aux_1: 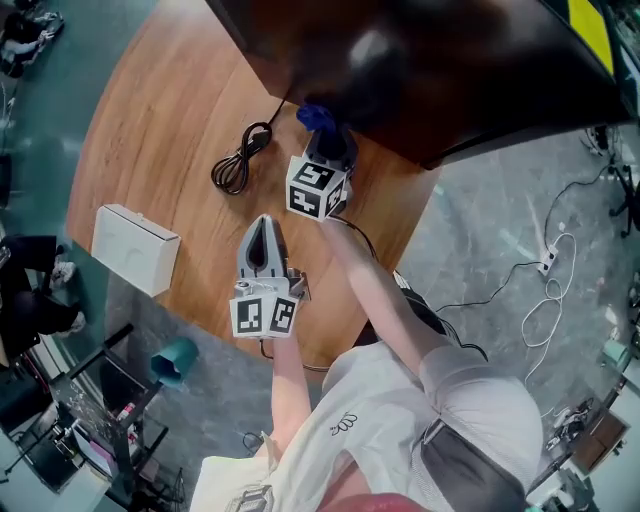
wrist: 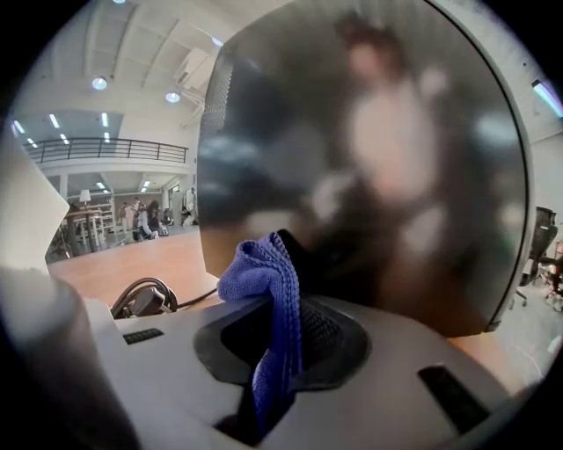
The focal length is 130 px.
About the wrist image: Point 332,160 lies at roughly 8 cm from the camera.
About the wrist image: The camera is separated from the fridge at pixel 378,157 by 7 cm.
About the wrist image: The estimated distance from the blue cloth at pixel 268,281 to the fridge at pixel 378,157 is 11 cm.
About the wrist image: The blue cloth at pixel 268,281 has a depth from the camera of 10 cm.
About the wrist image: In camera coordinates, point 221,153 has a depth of 13 cm.
